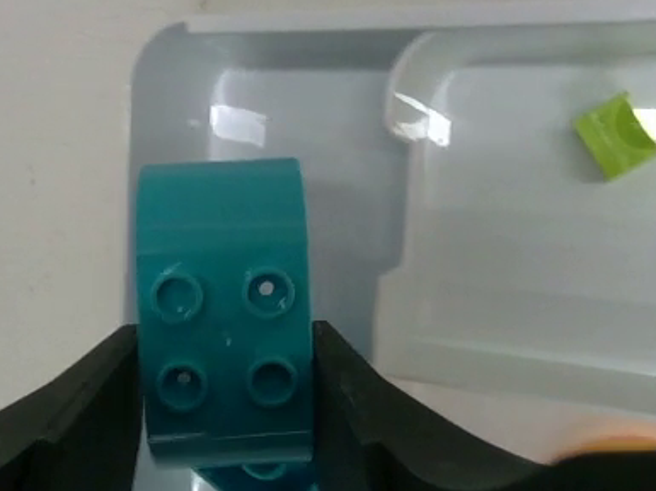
Question: Taking x as the pixel column, increasing rightward, which object would argmax over x return: the teal lego at (220, 227) or the lime green lego brick at (610, 130)?
Answer: The lime green lego brick

Question: Were the photo reflected across its vertical midline, where would the teal lego at (220, 227) end up, left or right?
Answer: Right

Question: If the gripper moved right, as seen from its wrist camera, would that carry it toward the lime green lego brick at (610, 130)?
Answer: Yes

Question: Splitting the image down the middle, would the right piece hold more or less of the white tray at (554, 280) than the left piece?
Answer: More

Question: Which of the teal lego at (220, 227) or the lime green lego brick at (610, 130) leaves more empty space between itself and the bottom of the image?
Answer: The lime green lego brick

